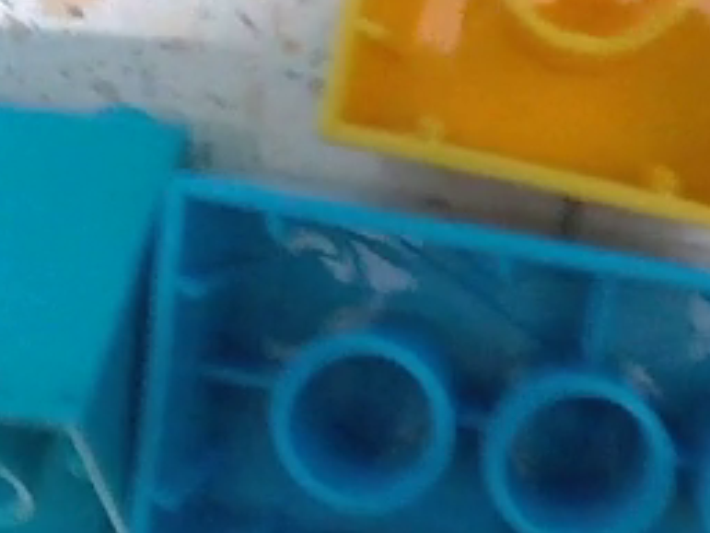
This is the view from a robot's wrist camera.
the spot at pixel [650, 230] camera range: 95 mm
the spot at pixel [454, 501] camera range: 89 mm
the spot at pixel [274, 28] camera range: 99 mm
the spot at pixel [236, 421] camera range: 92 mm
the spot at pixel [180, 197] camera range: 77 mm
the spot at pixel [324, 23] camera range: 98 mm
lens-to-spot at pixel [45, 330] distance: 76 mm
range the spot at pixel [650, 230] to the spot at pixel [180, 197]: 42 mm
